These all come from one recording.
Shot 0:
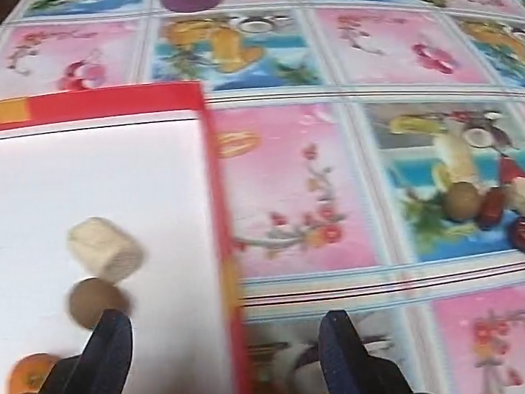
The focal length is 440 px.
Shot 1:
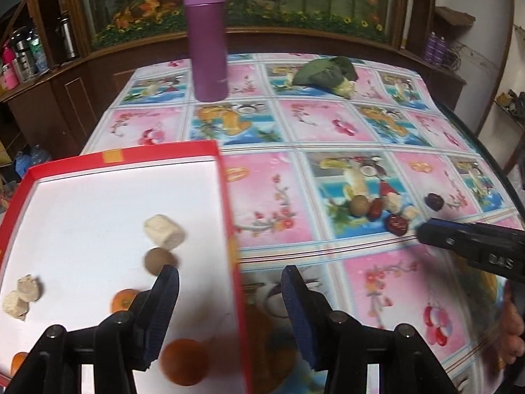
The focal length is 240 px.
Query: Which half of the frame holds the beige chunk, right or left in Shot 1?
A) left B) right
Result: A)
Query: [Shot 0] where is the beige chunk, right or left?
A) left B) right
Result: A)
